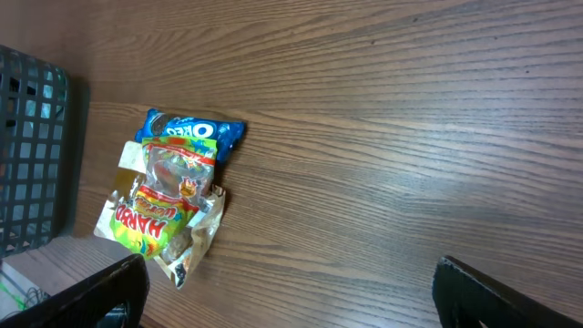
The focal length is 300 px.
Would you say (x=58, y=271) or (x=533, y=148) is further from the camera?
(x=58, y=271)

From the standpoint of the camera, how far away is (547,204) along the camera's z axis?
24.7 cm

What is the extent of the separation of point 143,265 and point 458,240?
0.918 feet

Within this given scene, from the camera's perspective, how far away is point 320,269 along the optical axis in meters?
0.34

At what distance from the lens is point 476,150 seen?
273mm

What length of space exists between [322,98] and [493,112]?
6.76 inches

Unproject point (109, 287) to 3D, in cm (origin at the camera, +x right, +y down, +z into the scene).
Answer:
(-4.6, 3.2, 7.6)

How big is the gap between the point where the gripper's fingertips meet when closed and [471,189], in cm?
24.8

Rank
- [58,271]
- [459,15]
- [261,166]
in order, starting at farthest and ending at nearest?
[58,271]
[261,166]
[459,15]

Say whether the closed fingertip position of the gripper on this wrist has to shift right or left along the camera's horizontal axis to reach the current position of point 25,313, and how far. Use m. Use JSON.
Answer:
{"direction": "left", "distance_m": 0.053}

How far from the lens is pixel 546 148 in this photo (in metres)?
0.25

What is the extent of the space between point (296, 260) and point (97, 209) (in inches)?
17.03

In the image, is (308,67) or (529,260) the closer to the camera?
(529,260)

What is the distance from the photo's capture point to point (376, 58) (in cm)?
32.1

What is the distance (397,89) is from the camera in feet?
1.01

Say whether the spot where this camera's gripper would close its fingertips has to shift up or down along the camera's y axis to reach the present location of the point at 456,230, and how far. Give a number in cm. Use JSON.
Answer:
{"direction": "down", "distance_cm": 3.0}

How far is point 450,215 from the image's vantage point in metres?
0.28

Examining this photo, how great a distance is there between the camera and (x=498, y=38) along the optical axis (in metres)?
0.27

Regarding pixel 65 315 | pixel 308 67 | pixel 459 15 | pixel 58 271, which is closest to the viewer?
pixel 65 315

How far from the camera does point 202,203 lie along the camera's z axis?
389 millimetres

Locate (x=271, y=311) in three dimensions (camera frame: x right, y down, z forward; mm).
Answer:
(-21, 187, 370)

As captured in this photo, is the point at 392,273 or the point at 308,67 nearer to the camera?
the point at 392,273

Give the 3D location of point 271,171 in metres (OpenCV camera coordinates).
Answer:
(-0.023, 0.012, 0.380)

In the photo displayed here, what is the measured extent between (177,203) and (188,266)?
8.9 centimetres

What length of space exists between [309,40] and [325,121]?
0.10 m

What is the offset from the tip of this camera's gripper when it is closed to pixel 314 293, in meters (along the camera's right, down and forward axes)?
(0.031, 0.119, 0.250)

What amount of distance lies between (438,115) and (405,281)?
0.17 m
